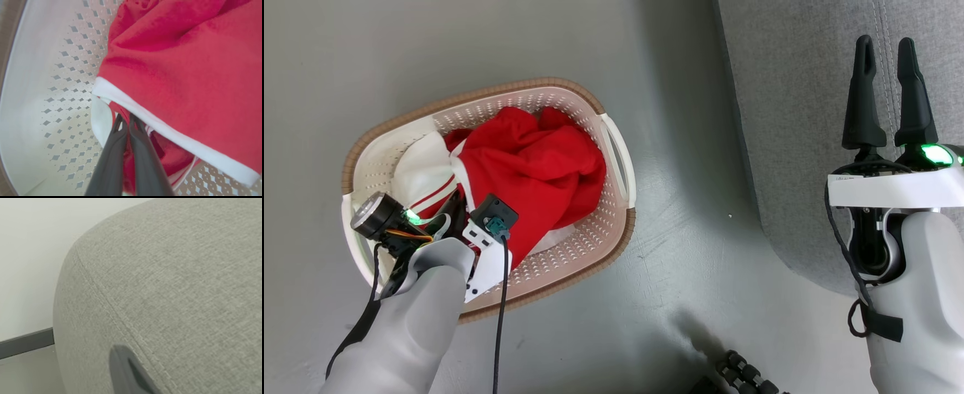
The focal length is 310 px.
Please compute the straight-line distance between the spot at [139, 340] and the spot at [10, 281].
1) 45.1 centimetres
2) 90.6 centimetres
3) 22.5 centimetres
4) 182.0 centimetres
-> 1
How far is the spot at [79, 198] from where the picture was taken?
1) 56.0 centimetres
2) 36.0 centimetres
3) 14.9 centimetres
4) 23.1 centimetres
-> 1
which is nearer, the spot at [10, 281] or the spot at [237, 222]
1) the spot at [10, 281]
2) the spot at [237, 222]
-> 2
